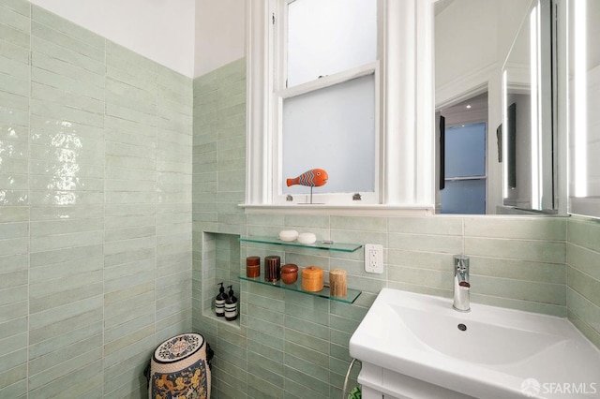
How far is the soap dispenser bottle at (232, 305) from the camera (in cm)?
151.4
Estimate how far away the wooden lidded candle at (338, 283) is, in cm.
102.5
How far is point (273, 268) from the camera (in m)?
1.202
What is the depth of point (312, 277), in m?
1.075
